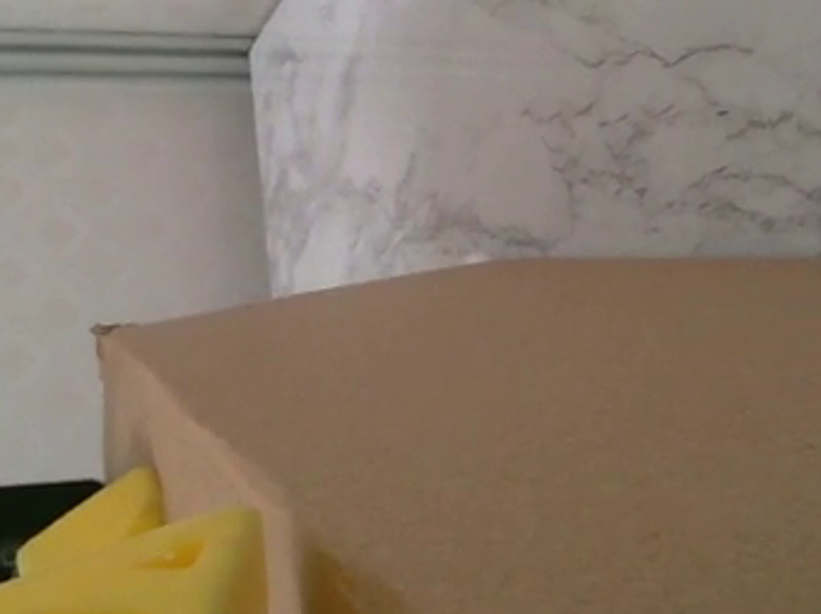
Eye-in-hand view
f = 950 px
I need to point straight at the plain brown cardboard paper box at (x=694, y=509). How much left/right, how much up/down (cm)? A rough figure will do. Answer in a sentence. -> For the TCP to aim directly at the plain brown cardboard paper box at (x=694, y=509), the required in-plane correction is 3 centimetres to the right and 1 centimetre up.
